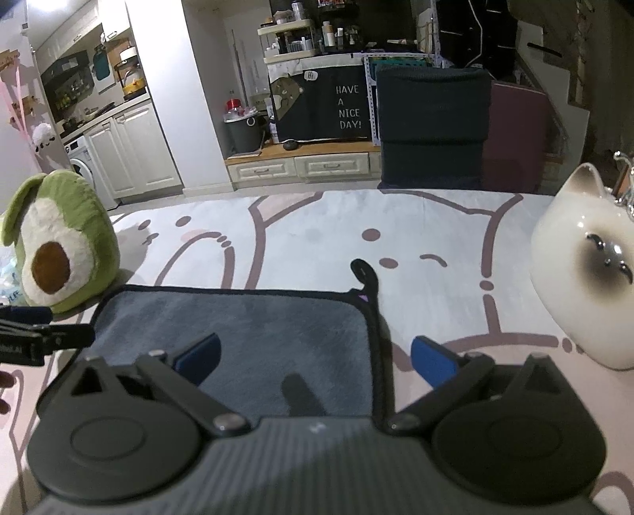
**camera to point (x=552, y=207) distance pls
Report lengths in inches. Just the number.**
8

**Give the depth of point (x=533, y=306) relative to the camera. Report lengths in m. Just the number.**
0.20

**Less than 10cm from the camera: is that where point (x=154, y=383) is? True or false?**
True.

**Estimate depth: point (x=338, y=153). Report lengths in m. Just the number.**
1.74

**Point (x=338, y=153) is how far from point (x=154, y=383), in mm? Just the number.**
1839

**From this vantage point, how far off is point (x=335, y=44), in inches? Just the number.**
53

